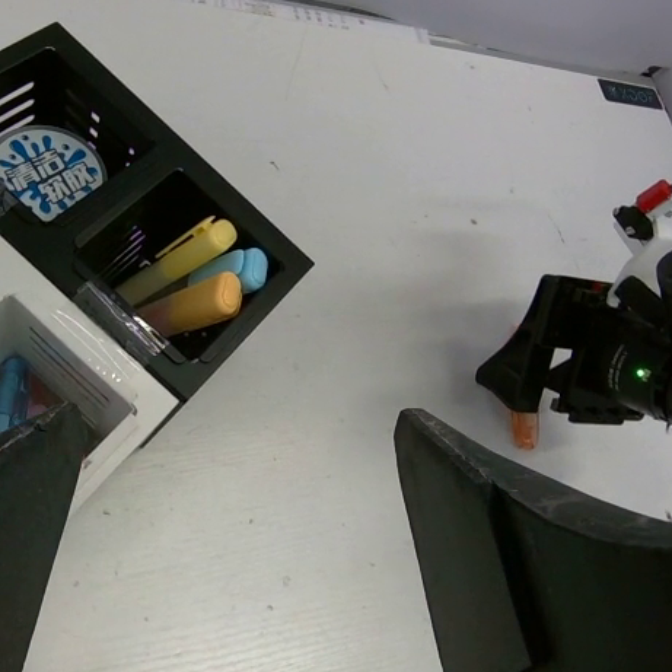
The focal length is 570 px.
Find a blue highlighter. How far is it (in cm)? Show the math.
Pixel: (247, 263)
Edge pixels: (194, 271), (267, 271)
Span in pixels = 267 - 194 = 73 px
True span: about 3.9 cm
Distance = focal length * true span / span in pixels = 570 * 3.9 / 73 = 30.5 cm
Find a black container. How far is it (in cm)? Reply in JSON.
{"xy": [159, 188], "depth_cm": 29.4}
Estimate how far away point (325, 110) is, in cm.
52.9
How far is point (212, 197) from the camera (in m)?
0.298
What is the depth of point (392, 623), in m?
0.396
